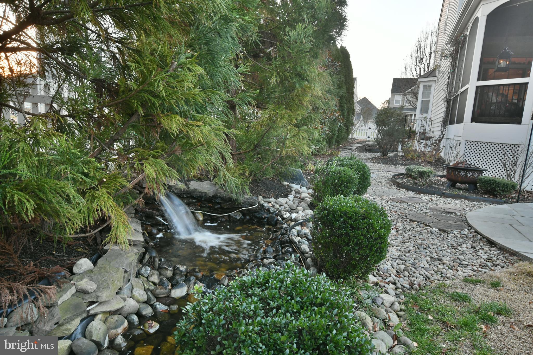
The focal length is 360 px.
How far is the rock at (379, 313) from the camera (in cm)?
239.8
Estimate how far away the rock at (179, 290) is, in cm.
284.7
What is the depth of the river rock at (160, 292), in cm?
308.4
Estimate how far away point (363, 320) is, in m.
2.244
